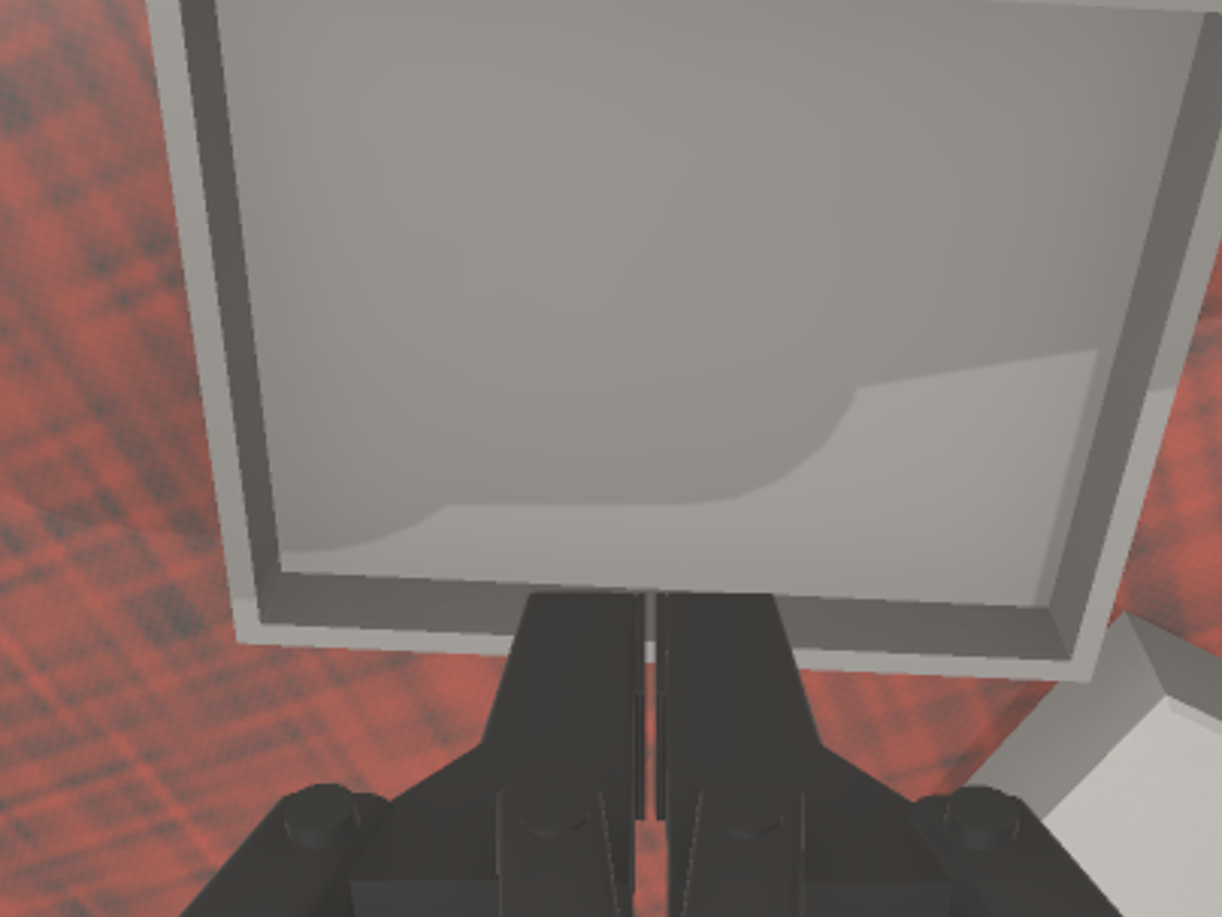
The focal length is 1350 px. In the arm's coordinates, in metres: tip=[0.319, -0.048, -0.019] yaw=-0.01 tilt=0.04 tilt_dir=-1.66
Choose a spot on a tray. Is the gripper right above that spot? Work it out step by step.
Tray: at (691, 264)
Where the gripper would land: (652, 351)
Error right in the picture ≈ 0.004 m
Error up in the picture ≈ 0.012 m
Picture right, in the arm's axes = (cos(yaw), sin(yaw)) = (cos(-0.01), sin(-0.01)) = (1.000, -0.010)
Picture up, in the arm's axes = (-sin(yaw), cos(yaw)) = (0.010, 1.000)
Move = error right × picture right + error up × picture up = 0.004 × (1.000, -0.010) + 0.012 × (0.010, 1.000) = (0.004, 0.012) m
Goal = tip + move = (0.319, -0.048) + (0.004, 0.012) = (0.323, -0.036) m
Length of the move = √(0.004² + 0.012²) = 0.013 m
Lined up (within 0.02 m)? 0.013 < 0.02, so yes
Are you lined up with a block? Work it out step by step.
Block: at (1159, 827)
Where the gripper would land: (652, 351)
Error right in the picture ≈ 0.071 m
Error up in the picture ≈ -0.063 m
Picture right, in the arm's axes = (cos(yaw), sin(yaw)) = (cos(-0.01), sin(-0.01)) = (1.000, -0.010)
Picture up, in the arm's axes = (-sin(yaw), cos(yaw)) = (0.010, 1.000)
Move = error right × picture right + error up × picture up = 0.071 × (1.000, -0.010) + (-0.063) × (0.010, 1.000) = (0.070, -0.064) m
Goal = tip + move = (0.319, -0.048) + (0.070, -0.064) = (0.389, -0.112) m
Length of the move = √(0.070² + (-0.064)²) = 0.095 m
Lined up (within 0.02 m)? 0.095 ≥ 0.02, so no
